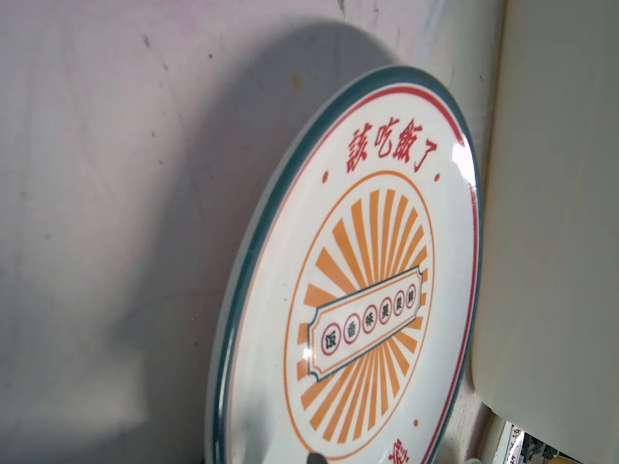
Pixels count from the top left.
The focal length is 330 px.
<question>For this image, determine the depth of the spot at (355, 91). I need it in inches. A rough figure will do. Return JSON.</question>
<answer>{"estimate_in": 4}</answer>
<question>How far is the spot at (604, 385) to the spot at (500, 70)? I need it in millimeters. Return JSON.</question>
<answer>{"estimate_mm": 185}</answer>
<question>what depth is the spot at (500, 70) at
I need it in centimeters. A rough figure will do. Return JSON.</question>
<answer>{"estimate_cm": 24}</answer>
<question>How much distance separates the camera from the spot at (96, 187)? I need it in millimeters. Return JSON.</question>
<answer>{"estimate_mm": 61}</answer>
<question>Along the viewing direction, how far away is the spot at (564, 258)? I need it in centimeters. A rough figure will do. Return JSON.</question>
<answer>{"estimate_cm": 22}</answer>
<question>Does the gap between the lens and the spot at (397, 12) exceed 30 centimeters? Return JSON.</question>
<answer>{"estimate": false}</answer>
